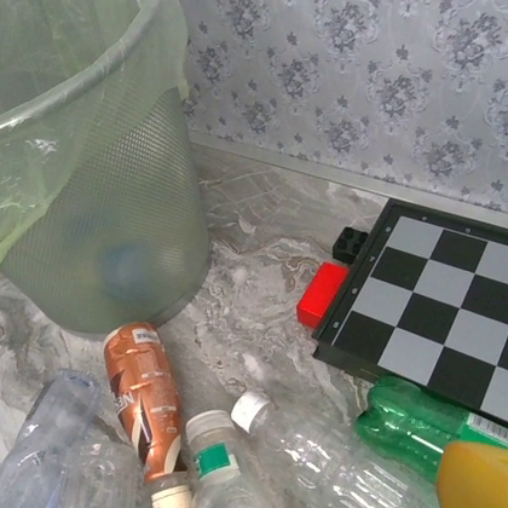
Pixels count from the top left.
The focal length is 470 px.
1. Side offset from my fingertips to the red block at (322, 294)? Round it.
right by 11 centimeters
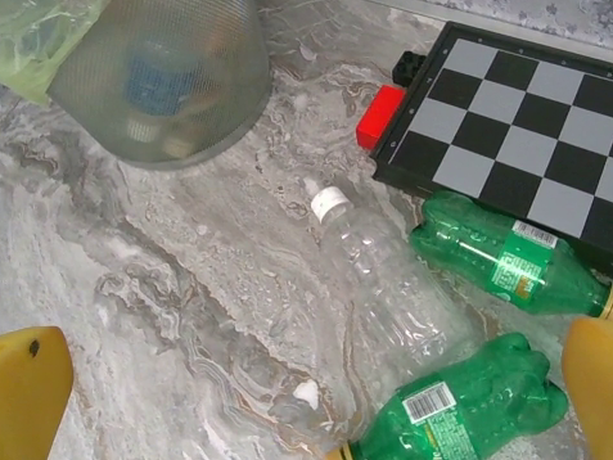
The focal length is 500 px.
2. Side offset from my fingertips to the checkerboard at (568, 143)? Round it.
right by 22 centimeters
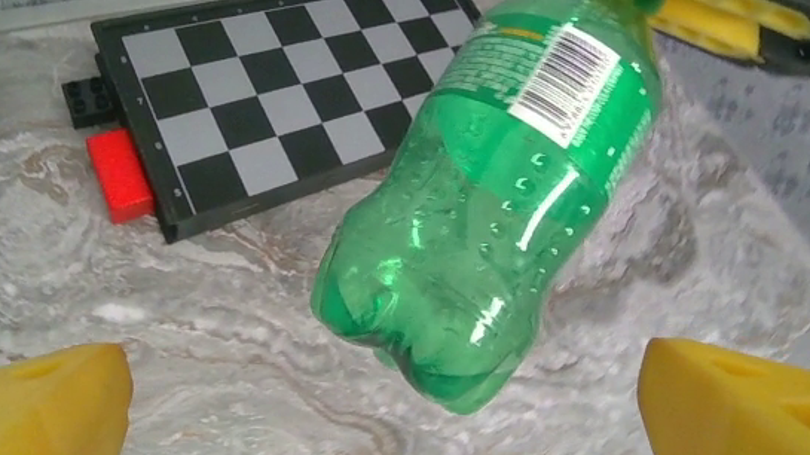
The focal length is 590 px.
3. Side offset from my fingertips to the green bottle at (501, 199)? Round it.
right by 3 centimeters
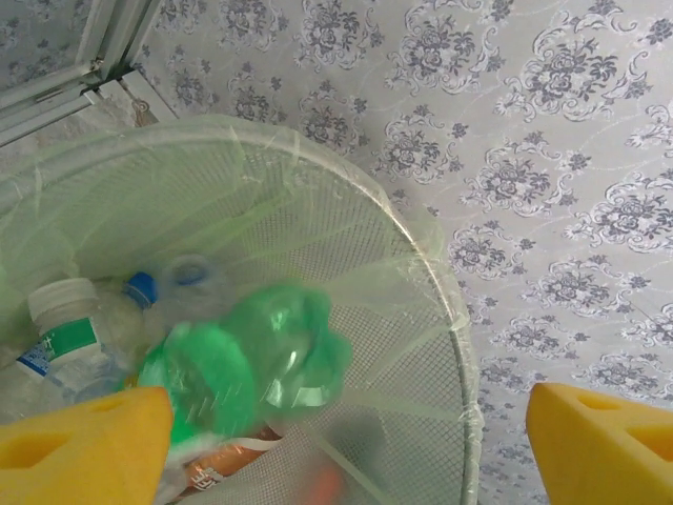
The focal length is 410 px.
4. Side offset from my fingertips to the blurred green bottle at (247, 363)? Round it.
left by 5 centimeters
